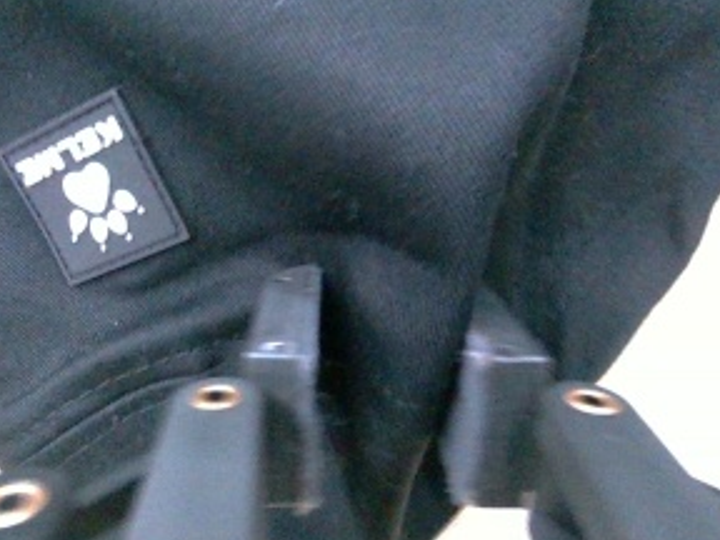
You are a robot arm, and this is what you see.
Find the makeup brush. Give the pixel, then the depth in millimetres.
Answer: not in frame
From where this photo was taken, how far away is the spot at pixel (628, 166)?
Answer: about 111 mm
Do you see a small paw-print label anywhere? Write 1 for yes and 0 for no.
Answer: 1
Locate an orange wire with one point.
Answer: no orange wire in this image
